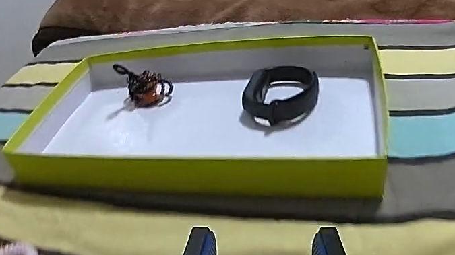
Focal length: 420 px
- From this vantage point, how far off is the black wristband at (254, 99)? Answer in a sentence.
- The black wristband at (254, 99) sits 30.4 centimeters from the camera.
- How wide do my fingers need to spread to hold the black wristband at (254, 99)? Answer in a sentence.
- The black wristband at (254, 99) is roughly 5.8 centimeters across.
